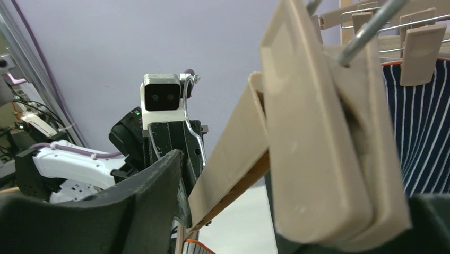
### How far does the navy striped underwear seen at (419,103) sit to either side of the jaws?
That's 17.1 cm right.

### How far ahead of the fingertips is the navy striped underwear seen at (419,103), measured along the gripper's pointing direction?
I'd say 5.9 cm.

